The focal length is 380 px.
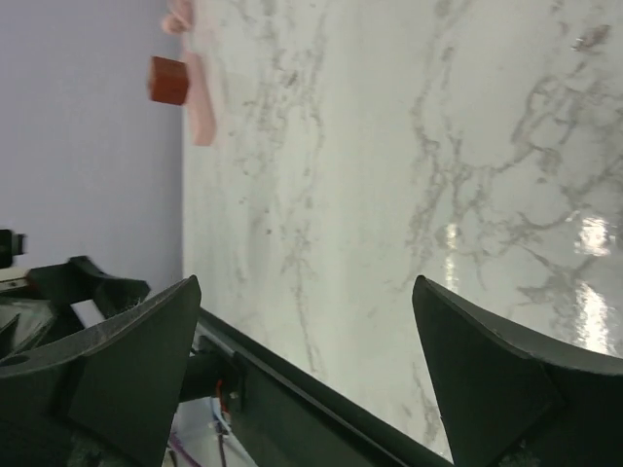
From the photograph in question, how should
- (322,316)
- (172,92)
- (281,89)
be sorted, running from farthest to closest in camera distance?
(172,92) → (281,89) → (322,316)

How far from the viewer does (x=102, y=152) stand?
2.535 feet

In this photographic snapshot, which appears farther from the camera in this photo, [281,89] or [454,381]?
[281,89]

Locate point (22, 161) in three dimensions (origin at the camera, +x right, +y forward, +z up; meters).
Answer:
(-0.538, 0.705, 0.136)

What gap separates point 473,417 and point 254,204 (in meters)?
0.409

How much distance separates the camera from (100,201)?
0.774 metres

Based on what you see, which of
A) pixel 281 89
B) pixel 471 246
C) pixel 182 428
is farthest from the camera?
pixel 182 428

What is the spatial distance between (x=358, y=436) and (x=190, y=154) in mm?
611

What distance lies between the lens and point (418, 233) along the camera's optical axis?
0.253 meters

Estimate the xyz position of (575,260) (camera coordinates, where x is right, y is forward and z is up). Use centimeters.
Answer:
(12.2, 17.2, -1.2)

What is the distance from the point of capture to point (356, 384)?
31.0cm

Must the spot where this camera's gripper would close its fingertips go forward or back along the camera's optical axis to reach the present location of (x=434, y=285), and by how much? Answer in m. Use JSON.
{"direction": "back", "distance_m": 0.018}

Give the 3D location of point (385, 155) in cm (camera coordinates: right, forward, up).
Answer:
(5.5, 27.8, 5.8)

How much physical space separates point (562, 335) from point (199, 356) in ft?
1.647

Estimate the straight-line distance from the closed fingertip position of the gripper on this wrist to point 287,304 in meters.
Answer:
0.266

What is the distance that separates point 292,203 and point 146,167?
1.792ft

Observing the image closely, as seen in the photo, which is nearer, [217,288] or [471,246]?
[471,246]

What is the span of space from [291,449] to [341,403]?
11.0 centimetres

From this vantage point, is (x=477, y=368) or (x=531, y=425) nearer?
(x=531, y=425)

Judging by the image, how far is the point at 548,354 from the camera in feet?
0.246

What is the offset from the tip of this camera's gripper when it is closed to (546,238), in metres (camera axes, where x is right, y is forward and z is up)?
(0.117, 0.034, 0.019)

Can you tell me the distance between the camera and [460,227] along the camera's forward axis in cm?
22.5

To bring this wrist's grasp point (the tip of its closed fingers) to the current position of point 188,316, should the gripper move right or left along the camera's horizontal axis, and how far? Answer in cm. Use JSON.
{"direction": "left", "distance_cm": 4.2}

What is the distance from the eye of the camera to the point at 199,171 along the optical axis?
2.287ft

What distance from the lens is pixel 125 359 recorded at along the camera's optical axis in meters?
0.090

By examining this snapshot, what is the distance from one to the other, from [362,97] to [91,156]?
2.198ft

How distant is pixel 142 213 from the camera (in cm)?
81.6
